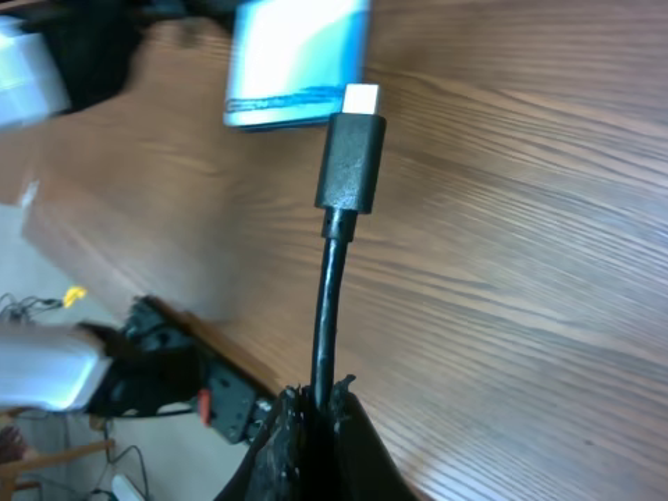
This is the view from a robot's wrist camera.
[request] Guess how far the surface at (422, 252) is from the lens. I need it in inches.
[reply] 16.6in.
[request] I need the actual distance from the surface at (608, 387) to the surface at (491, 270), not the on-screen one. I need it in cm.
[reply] 12.2cm.
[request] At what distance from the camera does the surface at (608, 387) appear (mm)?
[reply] 338mm.
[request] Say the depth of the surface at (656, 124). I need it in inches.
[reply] 13.2in.
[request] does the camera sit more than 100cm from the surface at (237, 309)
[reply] No.
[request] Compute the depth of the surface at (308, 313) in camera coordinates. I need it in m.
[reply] 0.484m.
